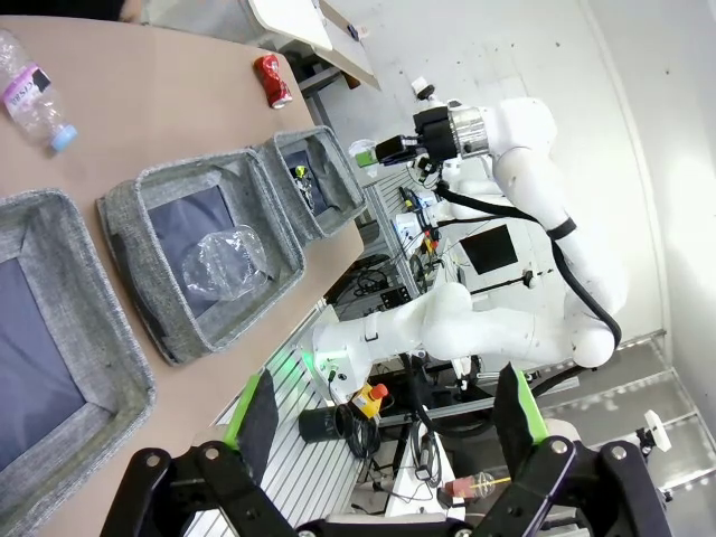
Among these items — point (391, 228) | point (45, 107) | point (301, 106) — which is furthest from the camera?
point (391, 228)

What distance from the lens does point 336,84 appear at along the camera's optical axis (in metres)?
3.316

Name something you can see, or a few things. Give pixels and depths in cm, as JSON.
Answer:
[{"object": "crushed red can", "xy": [271, 82], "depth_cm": 83.4}]

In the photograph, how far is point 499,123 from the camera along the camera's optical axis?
61.2 cm

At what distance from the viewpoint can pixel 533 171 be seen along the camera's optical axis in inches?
23.00

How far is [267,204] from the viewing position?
25.04 inches

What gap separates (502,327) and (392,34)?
3.112 meters

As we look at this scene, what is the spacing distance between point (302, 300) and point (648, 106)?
299.4cm

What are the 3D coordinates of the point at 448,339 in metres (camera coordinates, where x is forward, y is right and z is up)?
(0.838, 0.183, -0.134)

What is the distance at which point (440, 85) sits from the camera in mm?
3111

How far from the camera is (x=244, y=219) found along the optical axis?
25.43 inches

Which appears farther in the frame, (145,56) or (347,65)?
(347,65)

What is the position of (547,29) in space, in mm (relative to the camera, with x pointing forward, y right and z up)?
(2677, 1543, 2045)

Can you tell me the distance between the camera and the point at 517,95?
2.965 metres

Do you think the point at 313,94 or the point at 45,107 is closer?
the point at 45,107

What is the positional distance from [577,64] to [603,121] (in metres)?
0.524

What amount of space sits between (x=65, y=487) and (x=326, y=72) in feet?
9.940

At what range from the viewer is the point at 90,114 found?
40.6cm
